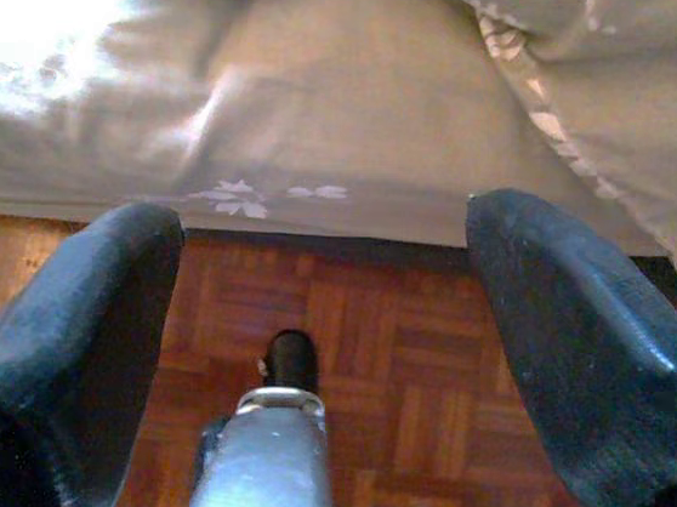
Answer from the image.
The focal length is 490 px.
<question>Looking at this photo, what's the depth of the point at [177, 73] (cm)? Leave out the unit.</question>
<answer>24.6</answer>
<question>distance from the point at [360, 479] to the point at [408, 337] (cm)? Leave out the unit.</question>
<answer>21.4</answer>
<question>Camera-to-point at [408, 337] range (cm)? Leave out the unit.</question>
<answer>68.8</answer>
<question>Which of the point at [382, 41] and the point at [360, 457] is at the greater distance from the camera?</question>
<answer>point at [360, 457]</answer>
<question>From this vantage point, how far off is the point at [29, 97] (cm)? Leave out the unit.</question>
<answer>25.6</answer>
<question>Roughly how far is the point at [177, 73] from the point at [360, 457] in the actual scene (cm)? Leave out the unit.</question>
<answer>60.0</answer>
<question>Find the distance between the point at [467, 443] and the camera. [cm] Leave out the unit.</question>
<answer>68.2</answer>
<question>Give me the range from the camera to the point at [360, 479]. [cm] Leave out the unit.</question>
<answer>69.4</answer>
